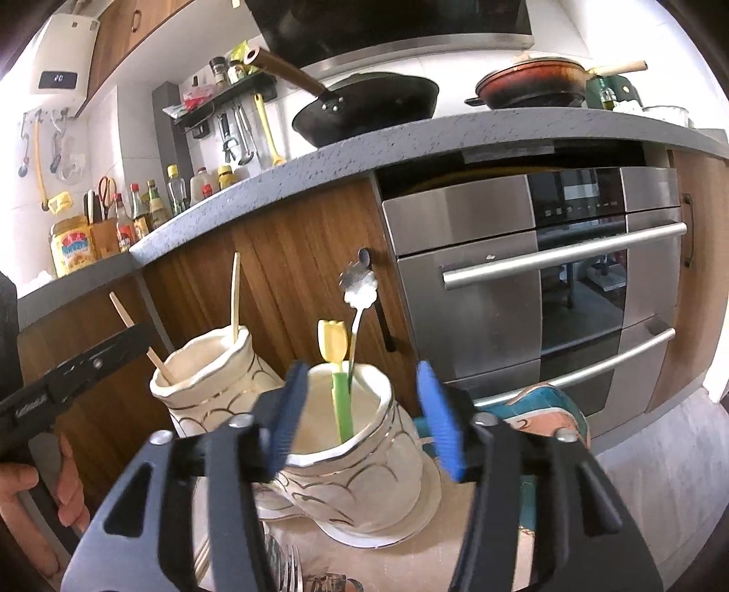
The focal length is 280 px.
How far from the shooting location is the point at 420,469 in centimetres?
14.1

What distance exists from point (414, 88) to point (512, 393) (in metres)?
0.59

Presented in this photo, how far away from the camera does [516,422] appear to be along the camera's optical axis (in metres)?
0.20

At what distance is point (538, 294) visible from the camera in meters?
0.35

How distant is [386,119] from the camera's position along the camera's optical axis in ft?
1.60

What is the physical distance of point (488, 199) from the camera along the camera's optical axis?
316 millimetres

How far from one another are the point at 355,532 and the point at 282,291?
1.082 feet

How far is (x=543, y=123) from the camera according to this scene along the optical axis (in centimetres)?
24.1

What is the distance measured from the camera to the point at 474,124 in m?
0.26

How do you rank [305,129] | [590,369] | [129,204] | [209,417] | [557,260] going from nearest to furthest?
[209,417] → [557,260] → [590,369] → [305,129] → [129,204]

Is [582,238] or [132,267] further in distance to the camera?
[132,267]

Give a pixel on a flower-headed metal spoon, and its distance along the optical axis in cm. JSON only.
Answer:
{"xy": [360, 292], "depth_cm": 16.8}

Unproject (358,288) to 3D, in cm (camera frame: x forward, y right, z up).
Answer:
(16.9, -0.2, 0.6)

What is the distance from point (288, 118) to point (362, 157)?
2.384ft

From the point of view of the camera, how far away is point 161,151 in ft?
2.58

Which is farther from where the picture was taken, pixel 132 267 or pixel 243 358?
pixel 132 267

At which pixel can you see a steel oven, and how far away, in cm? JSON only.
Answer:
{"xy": [547, 296], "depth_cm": 34.9}

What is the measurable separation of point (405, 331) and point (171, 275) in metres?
0.41

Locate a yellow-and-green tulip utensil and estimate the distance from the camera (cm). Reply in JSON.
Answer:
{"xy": [340, 392], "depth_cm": 15.5}

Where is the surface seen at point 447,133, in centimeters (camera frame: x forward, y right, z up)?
(27.0, 9.9, 18.9)
